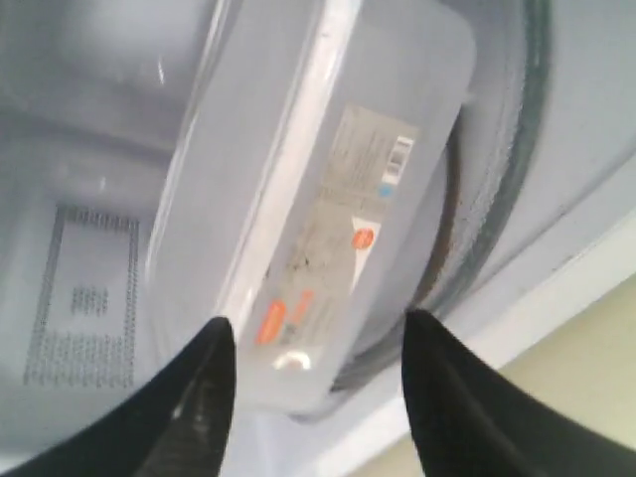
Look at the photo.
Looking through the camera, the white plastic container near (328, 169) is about 143 millimeters away.
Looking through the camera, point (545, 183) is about 163 millimeters away.
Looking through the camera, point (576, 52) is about 159 millimeters away.
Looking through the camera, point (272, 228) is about 144 millimeters away.
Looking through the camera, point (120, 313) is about 306 millimeters away.
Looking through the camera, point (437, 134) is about 159 millimeters away.
